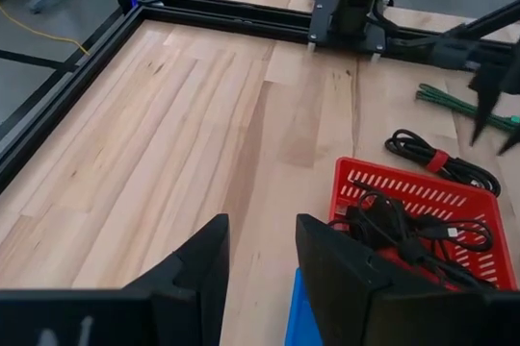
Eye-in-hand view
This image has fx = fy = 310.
Question: How much approach distance remains between the fingertips and the red basket @ (442, 198) (centimeters)?
Answer: Looking down the gripper's axis, the fingertips are behind the red basket @ (442, 198) by 19.0 centimetres.

Question: Say whether the red basket @ (442, 198) is left of the gripper. Reply YES or NO.
Answer: NO

